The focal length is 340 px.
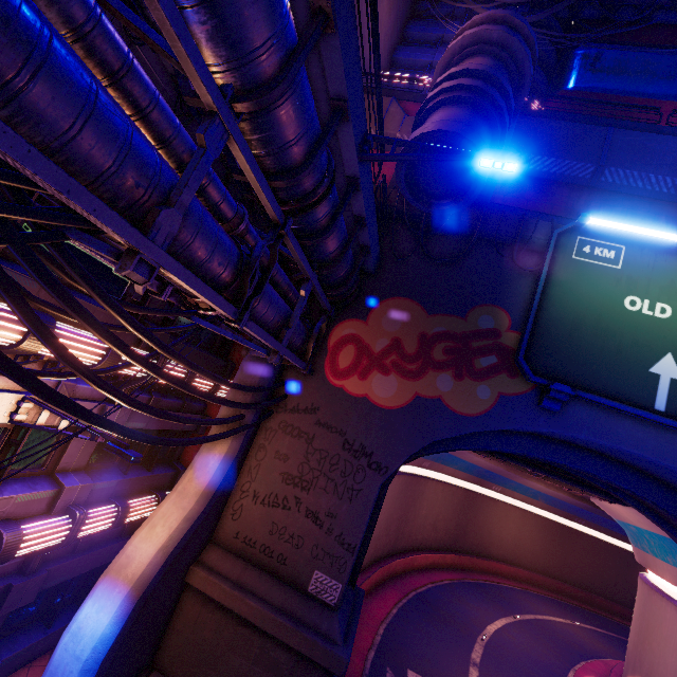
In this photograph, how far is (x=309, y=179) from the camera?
6617 mm

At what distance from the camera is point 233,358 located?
49.6ft

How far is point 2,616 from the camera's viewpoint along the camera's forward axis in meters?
9.00

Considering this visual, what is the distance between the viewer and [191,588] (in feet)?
34.4

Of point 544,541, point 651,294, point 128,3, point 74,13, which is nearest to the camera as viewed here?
point 74,13

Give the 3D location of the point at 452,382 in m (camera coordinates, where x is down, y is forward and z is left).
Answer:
(1.46, 11.29, -3.79)

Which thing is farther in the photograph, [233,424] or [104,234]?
[233,424]

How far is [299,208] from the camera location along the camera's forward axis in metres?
7.20

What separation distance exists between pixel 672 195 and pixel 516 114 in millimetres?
7464

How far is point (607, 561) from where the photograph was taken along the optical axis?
139 feet

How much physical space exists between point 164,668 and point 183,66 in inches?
577

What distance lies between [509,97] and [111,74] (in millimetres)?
10809

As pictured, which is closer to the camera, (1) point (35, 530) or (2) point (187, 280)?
(2) point (187, 280)

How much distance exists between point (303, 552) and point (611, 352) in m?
11.2

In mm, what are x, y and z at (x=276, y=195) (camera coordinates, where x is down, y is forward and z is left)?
(-2870, 6777, 1239)

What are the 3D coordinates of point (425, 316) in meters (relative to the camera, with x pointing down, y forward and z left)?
(-0.77, 12.07, -3.11)

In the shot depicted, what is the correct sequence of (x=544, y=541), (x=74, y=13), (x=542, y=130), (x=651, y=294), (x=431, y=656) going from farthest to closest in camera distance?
(x=544, y=541)
(x=431, y=656)
(x=542, y=130)
(x=651, y=294)
(x=74, y=13)

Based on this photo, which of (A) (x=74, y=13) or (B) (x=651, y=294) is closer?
(A) (x=74, y=13)

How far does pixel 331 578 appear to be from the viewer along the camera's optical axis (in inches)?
405

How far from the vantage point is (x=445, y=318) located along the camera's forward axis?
1192 centimetres

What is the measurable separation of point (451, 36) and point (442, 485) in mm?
39415

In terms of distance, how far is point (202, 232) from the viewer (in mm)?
5312

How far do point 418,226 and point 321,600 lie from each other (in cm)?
1305
